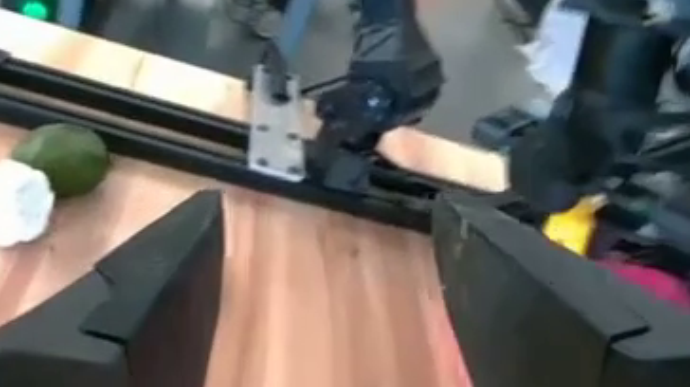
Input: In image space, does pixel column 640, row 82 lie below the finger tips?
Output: no
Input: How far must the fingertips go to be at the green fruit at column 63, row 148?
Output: 0.392 m
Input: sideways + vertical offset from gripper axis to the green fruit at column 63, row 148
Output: 0.175 m to the left; 0.126 m down
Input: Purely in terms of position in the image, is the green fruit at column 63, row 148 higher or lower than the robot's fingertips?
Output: higher
